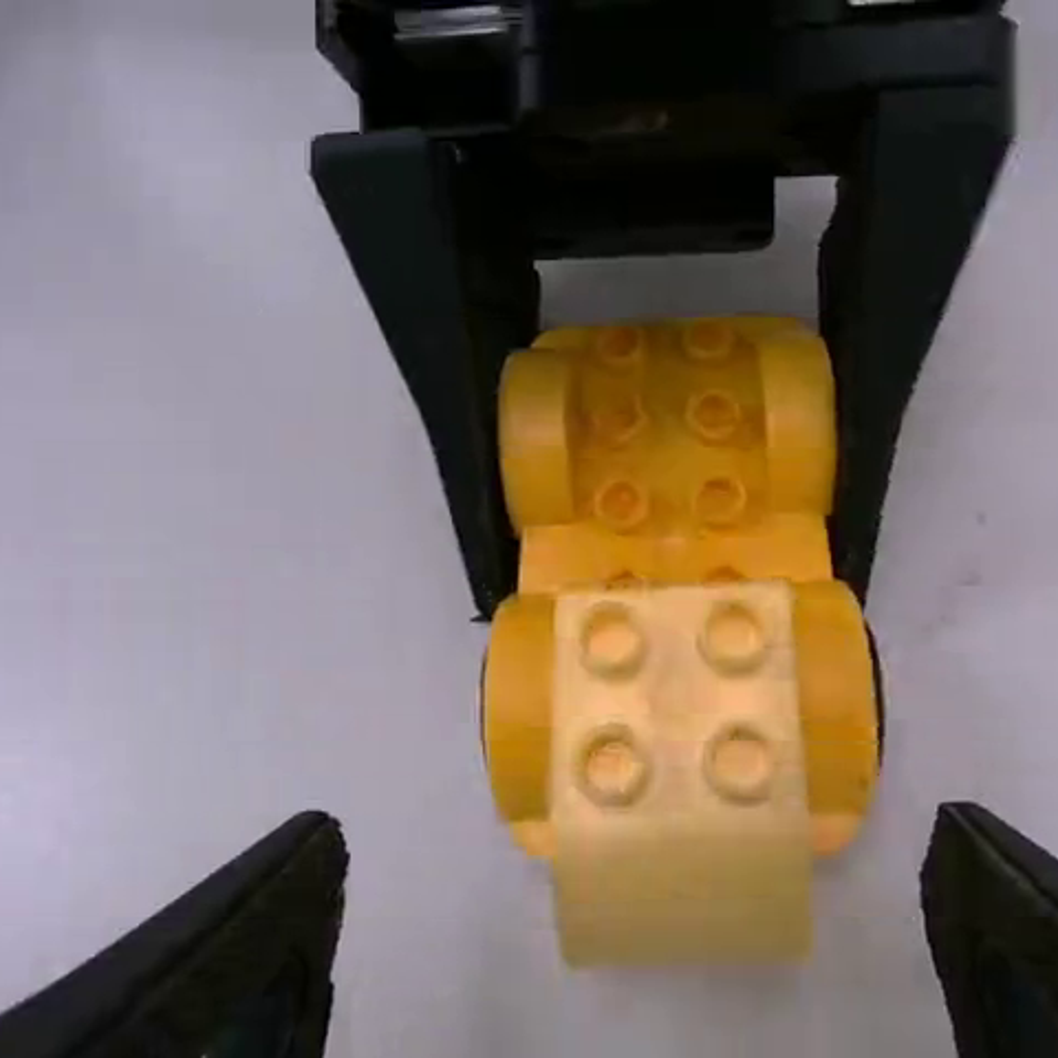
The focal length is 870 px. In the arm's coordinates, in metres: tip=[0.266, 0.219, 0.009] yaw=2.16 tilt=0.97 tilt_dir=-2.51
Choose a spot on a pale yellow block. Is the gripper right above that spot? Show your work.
Pale yellow block: pixel (679, 810)
Spot straight below the gripper: (649, 875)
Error right in the picture ≈ 0.004 m
Error up in the picture ≈ 0.008 m
Picture right, in the arm's axes = (cos(yaw), sin(yaw)) = (cos(2.16), sin(2.16)) = (-0.556, 0.831)
Picture up, in the arm's axes = (-sin(yaw), cos(yaw)) = (-0.831, -0.556)
Move = error right · picture right + error up · picture up = 0.004 · (-0.556, 0.831) + 0.008 · (-0.831, -0.556) = (-0.009, -0.001) m
Goal = tip + move = (0.266, 0.219) + (-0.009, -0.001) = (0.257, 0.218) m
Distance to move = √((-0.009)² + (-0.001)²) = 0.009 m
Lined up (within 0.02 m)? 0.009 < 0.02, so yes
